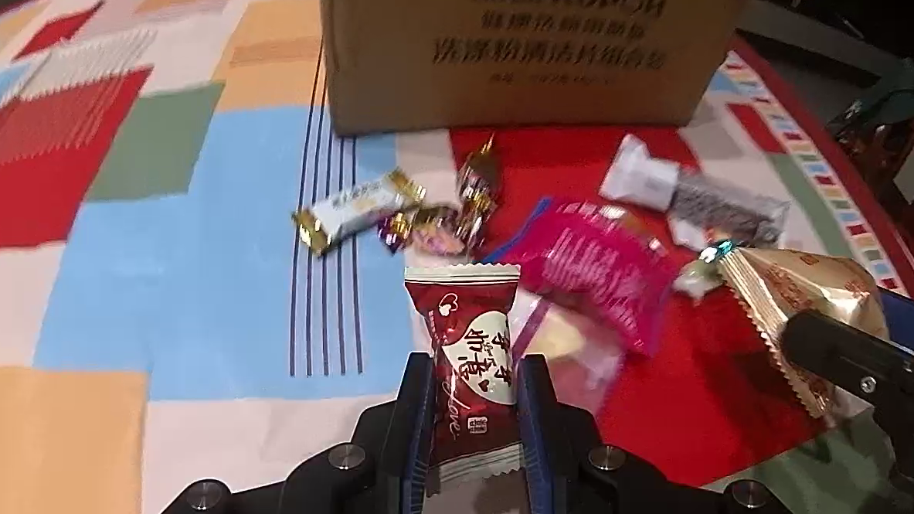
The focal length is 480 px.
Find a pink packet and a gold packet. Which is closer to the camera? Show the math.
Pink packet: at (590, 257), depth ≈ 18.2 cm
Gold packet: at (775, 285), depth ≈ 13.7 cm
Depths: 13.7 < 18.2
Answer: gold packet
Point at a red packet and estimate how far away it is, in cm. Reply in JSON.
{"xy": [462, 303], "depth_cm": 13.2}
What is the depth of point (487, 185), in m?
0.222
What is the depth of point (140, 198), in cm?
20.6
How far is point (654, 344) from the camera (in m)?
0.176
